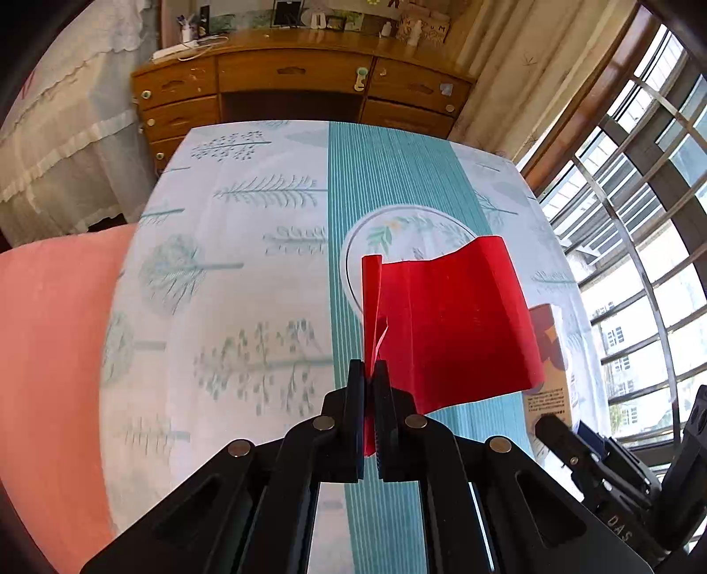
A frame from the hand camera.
closest to cam between the spot at pixel (393,139) and the spot at pixel (305,179)? The spot at pixel (305,179).
Quick check: how far is the spot at pixel (371,78) from the spot at pixel (523,378)? 94.6 centimeters.
closer one? the spot at pixel (371,78) / the spot at pixel (523,378) The spot at pixel (523,378).
Judge whether the spot at pixel (176,238) lies more than 40 centimeters away from the camera. True or false? False.
Which one's further back, the spot at pixel (474,151) or the spot at pixel (479,107)? The spot at pixel (479,107).
how far between the spot at pixel (176,238) and the spot at pixel (479,107) 90.0 centimeters.
Can you measure the spot at pixel (474,151) to the spot at pixel (393,139)? 19.7 centimeters.
